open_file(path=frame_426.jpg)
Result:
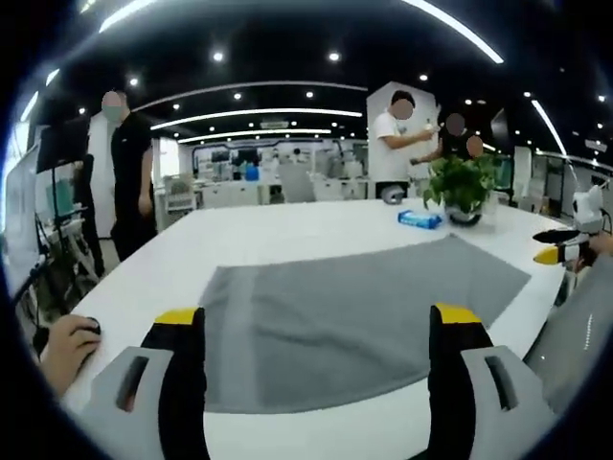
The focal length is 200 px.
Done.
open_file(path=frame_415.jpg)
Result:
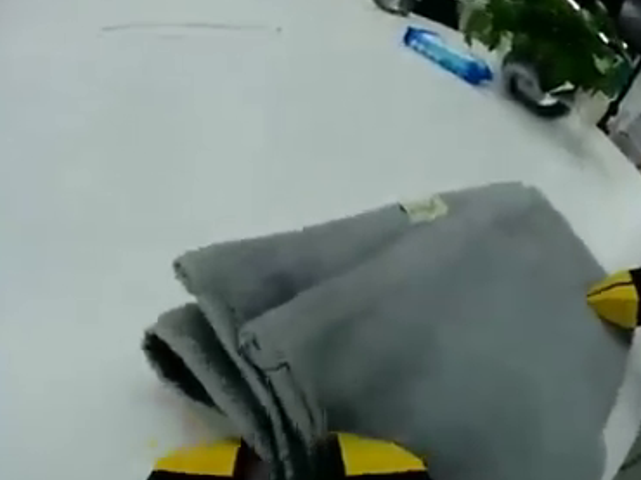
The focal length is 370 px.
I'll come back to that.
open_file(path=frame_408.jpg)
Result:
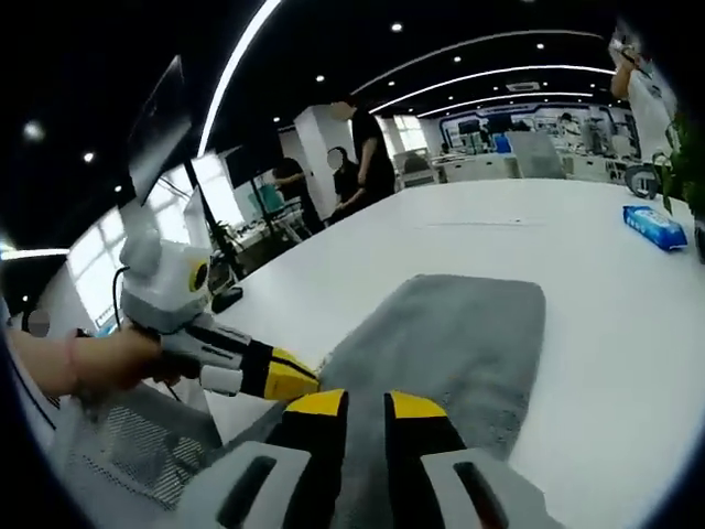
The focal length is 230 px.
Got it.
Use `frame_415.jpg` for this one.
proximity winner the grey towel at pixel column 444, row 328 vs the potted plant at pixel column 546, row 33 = grey towel
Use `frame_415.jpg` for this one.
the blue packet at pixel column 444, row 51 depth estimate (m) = 0.58
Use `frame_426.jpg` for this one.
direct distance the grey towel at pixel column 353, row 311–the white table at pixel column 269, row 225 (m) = 0.52
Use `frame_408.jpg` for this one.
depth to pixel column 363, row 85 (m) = 3.20
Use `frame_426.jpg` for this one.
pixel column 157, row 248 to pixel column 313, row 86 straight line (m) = 4.48
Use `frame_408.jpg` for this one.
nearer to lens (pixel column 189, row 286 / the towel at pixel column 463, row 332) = pixel column 189, row 286
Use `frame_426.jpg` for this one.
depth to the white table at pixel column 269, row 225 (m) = 0.73
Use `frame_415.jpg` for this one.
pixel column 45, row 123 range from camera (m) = 0.18
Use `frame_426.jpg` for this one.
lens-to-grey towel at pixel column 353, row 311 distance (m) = 0.28
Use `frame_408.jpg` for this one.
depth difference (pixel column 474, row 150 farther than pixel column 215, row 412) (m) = 4.13
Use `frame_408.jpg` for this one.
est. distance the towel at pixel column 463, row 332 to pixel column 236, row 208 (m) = 4.36
